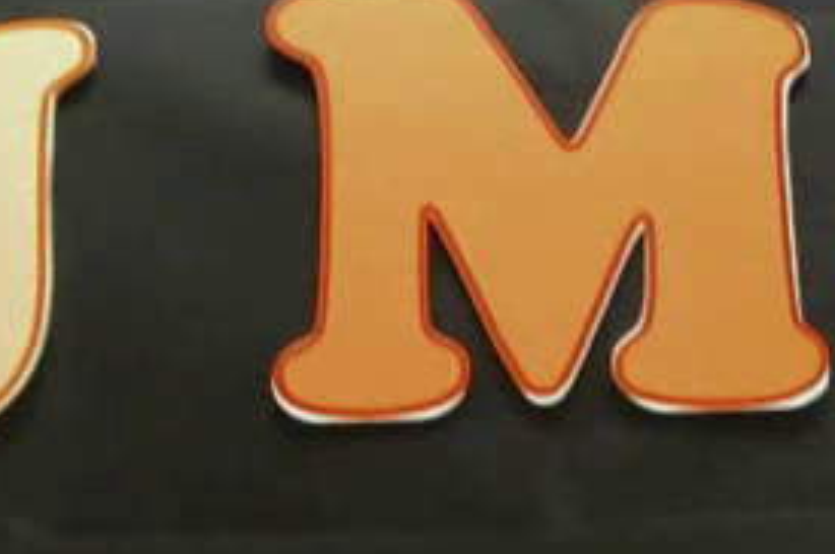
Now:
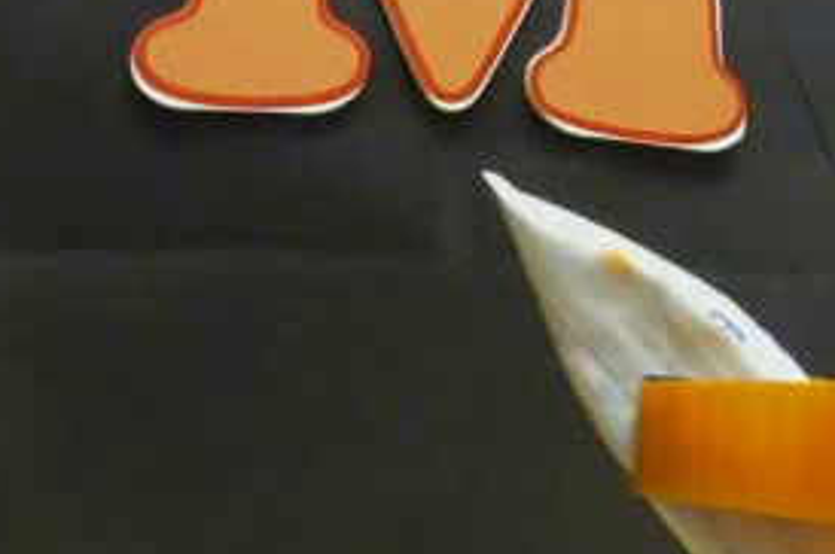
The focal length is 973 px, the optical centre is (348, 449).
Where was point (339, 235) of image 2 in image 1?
[458, 506]
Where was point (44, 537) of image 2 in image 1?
out of view
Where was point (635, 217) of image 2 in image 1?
[728, 474]
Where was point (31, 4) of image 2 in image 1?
[186, 326]
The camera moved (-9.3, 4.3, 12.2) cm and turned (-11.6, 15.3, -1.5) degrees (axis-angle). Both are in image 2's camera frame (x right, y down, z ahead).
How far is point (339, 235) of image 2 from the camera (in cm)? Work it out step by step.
Match in image 1: (458, 506)
Lens distortion: too large to triangulate
Depth by eye ≈ 51.0 cm
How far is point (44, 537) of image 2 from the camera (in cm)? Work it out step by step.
Match in image 1: out of view, so can't triangulate
Depth by eye ≈ 50.3 cm
